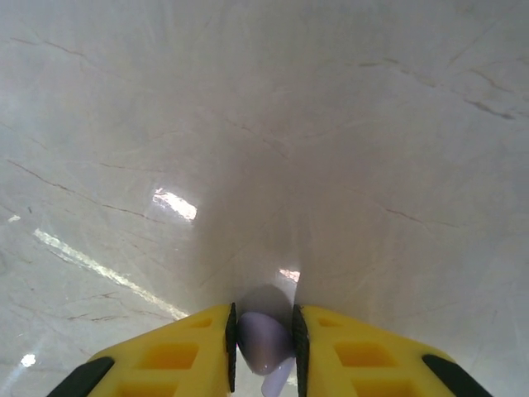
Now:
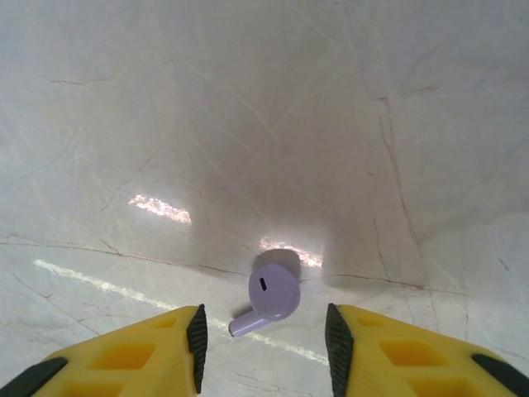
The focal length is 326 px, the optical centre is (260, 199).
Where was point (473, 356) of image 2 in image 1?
on the gripper
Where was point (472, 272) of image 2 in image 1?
out of view
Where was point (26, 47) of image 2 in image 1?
[381, 172]
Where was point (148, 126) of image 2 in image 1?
[469, 277]
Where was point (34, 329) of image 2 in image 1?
out of view
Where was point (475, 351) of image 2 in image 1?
on the gripper
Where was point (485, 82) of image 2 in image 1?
out of view
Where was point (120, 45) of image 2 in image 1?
[494, 202]
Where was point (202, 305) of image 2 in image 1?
on the gripper
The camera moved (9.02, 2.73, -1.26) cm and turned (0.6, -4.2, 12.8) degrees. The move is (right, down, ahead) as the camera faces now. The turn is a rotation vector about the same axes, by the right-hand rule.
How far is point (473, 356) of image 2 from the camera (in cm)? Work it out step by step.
Match in image 1: it moves with the camera, so can't triangulate
Estimated depth ~ 6.0 cm
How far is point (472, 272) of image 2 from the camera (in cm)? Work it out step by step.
Match in image 1: out of view, so can't triangulate
Estimated depth ~ 9.4 cm
